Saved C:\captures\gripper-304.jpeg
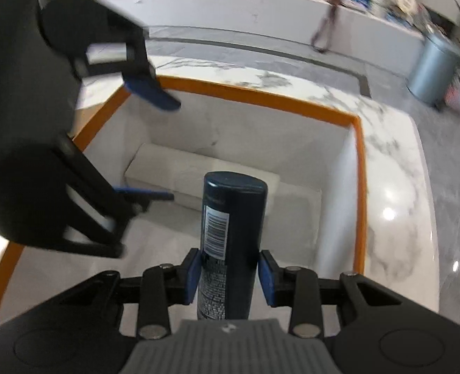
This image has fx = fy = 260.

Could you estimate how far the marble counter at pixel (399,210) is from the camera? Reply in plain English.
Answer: 29.3 cm or so.
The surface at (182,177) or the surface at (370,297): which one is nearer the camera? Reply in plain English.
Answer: The surface at (370,297), by the look of it.
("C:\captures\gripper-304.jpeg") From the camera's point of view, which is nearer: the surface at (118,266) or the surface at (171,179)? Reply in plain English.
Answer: Closer: the surface at (118,266)
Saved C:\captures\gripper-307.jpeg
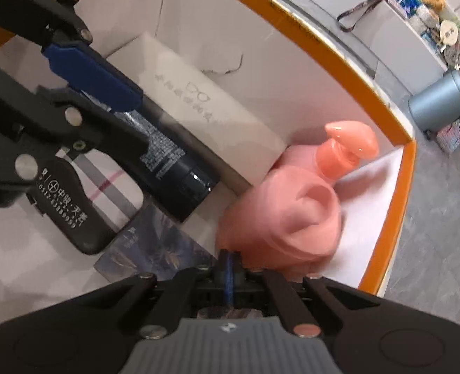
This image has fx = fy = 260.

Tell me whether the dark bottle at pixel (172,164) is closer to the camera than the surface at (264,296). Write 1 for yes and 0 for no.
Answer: 0
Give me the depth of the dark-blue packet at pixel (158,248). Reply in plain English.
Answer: Somewhere near 15.2 cm.
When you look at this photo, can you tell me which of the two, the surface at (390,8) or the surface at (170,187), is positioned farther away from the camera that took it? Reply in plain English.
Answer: That's the surface at (390,8).
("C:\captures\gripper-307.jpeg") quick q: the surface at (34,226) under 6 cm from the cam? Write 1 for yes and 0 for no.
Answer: 0
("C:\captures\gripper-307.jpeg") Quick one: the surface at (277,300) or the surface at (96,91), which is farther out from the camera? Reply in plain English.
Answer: That's the surface at (96,91).
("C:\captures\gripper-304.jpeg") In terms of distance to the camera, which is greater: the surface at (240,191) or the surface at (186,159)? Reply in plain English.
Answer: The surface at (186,159).
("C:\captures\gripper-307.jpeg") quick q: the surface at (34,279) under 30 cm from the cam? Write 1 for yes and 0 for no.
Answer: 1
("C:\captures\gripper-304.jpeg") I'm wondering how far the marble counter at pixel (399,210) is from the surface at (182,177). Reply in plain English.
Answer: Around 28.6 cm.
